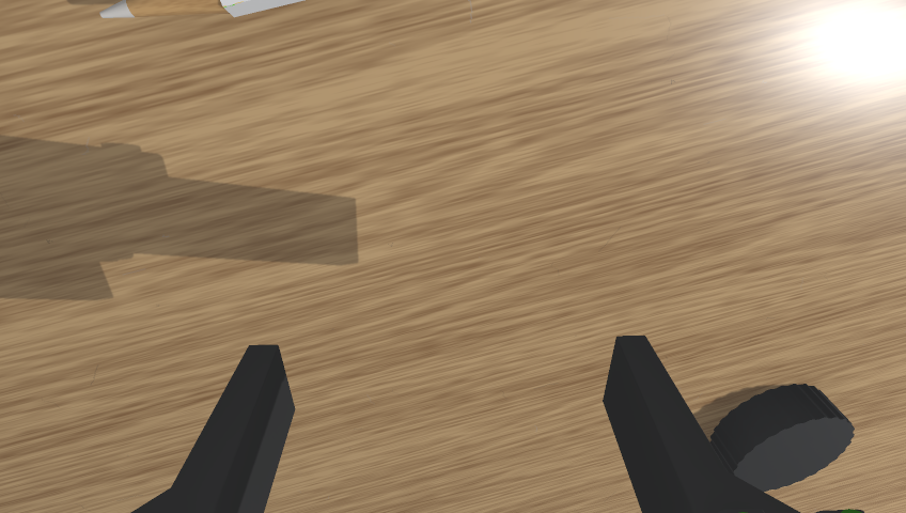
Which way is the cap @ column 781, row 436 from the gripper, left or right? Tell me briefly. Right.
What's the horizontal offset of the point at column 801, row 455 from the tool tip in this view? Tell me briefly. It comes to 15.5 cm to the right.
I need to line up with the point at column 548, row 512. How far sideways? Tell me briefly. Roughly 4.9 cm to the right.
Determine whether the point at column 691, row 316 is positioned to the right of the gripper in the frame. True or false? True
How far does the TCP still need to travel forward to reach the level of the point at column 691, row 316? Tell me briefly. Close to 6.0 cm.
